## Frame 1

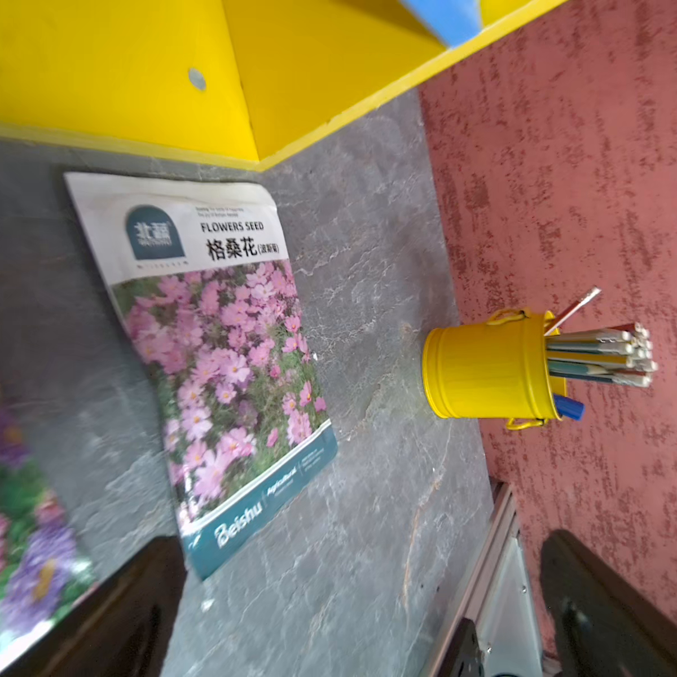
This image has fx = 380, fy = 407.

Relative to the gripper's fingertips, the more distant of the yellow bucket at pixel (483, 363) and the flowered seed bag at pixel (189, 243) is the yellow bucket.
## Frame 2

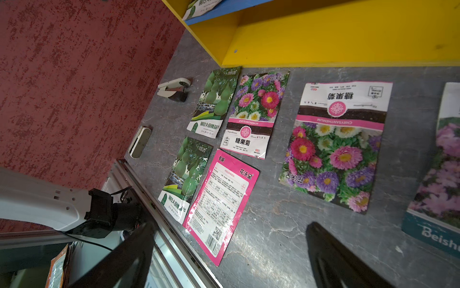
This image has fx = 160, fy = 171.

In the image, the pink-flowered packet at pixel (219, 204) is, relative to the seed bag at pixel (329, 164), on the left.
